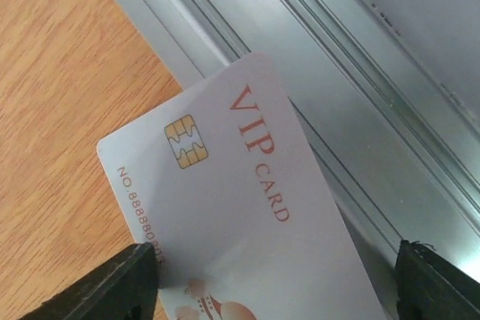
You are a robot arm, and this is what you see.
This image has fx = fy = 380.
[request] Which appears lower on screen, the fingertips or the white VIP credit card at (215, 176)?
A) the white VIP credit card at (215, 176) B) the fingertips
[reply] B)
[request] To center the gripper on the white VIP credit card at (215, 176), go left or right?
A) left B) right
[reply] A)
